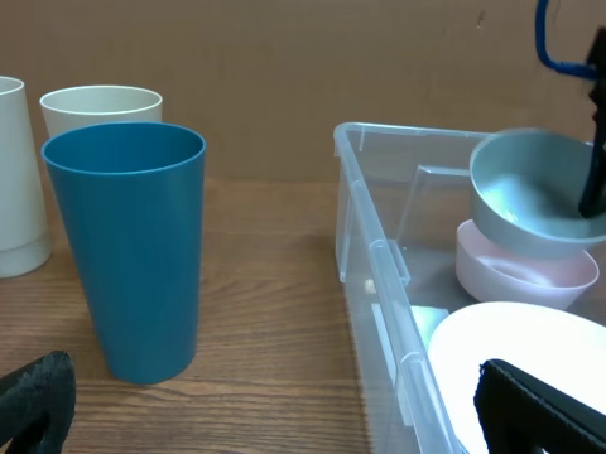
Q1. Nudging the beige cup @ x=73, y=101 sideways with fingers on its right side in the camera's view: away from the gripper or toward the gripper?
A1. Away from the gripper.

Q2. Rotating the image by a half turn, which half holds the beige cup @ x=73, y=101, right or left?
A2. Right.

